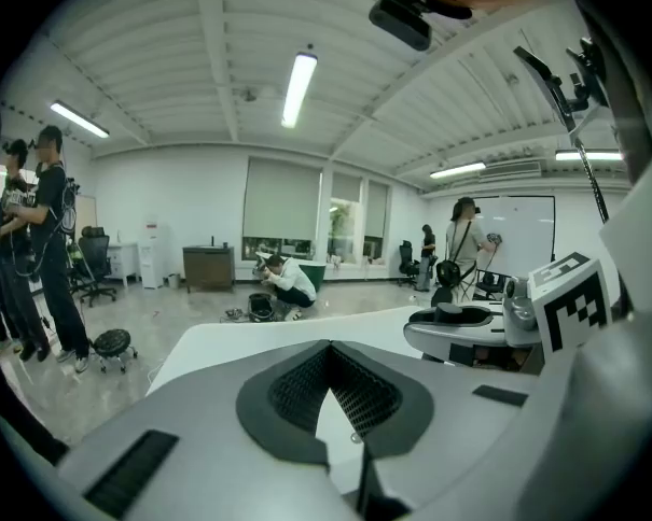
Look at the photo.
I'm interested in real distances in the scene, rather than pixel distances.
spatial distance point (211,291) to point (291,174) = 9.0 feet.
nearer item, point (286,318) vs point (291,174) = Point (286,318).
direct distance point (286,318)–point (253,249) = 6.2 feet.
point (211,291) camera distance = 8.0 feet.
point (253,249) distance to camera = 10.4 feet.
